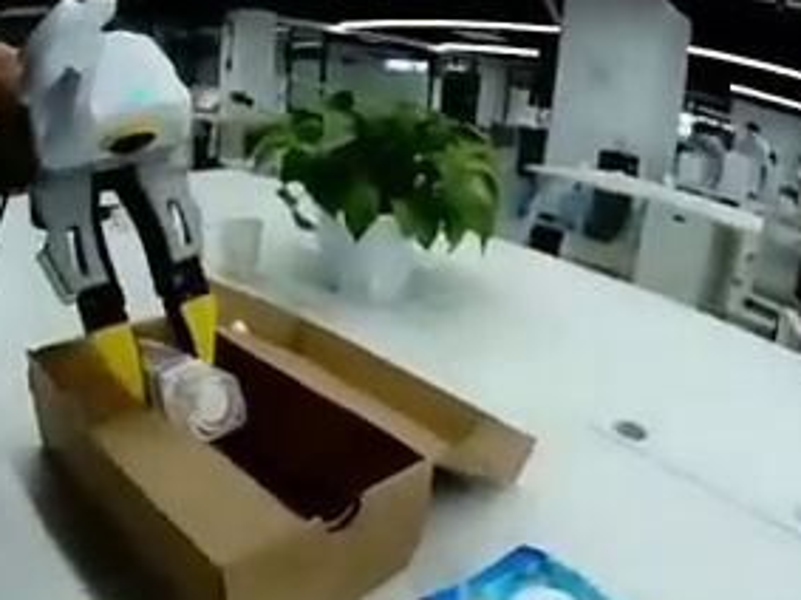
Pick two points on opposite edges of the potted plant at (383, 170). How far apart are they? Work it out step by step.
Physical span ≈ 24.3 cm
Edge pixels: (336, 93), (429, 246)
Span in pixels = √((429 − 336)² + (246 − 93)²) = 179 px
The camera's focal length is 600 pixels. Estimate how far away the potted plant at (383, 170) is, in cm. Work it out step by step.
Distance = focal length × physical span / span in pixels = 600 × 24.3 / 179 = 81.5 cm
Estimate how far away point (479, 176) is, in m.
0.788
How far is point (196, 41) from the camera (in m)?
5.754
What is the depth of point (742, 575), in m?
0.372
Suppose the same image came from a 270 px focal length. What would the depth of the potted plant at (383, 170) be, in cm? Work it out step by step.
Distance = focal length × physical span / span in pixels = 270 × 24.3 / 179 = 36.7 cm
